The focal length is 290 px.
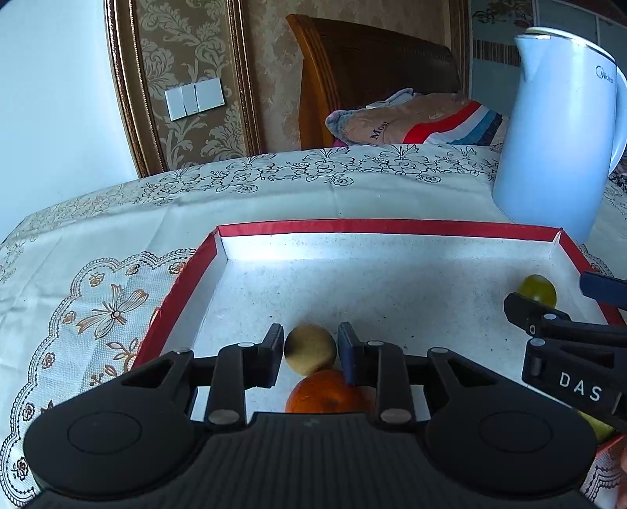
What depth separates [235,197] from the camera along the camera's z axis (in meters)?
0.349

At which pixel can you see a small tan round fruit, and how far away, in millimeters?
(310,349), 140 millimeters

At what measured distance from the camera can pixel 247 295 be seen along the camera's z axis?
218 mm

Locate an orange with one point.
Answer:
(325, 394)

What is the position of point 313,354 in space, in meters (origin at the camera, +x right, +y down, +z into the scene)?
(0.002, 0.046, 0.139)

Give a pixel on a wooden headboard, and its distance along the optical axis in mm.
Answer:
(372,67), 1109 mm

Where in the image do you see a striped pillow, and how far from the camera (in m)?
(415, 118), 0.971 m

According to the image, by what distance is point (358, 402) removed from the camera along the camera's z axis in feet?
0.397

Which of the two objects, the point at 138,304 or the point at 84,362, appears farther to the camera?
the point at 138,304

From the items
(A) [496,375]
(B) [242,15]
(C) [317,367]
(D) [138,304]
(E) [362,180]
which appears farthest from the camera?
(B) [242,15]

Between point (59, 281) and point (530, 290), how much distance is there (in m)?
0.454

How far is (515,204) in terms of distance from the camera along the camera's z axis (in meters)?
0.272

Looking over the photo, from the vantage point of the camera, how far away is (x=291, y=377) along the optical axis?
0.164 meters

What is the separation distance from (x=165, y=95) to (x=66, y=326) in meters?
0.683

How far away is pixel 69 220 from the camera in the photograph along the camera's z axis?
1.243 feet

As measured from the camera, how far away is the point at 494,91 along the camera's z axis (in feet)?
8.022

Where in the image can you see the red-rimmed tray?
(376,226)

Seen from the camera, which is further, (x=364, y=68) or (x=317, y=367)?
(x=364, y=68)

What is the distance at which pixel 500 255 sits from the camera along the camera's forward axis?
0.727 ft

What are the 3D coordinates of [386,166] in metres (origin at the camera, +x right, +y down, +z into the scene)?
(0.111, -0.137, 0.402)

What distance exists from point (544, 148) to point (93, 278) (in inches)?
19.59

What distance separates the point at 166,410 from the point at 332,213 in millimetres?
268
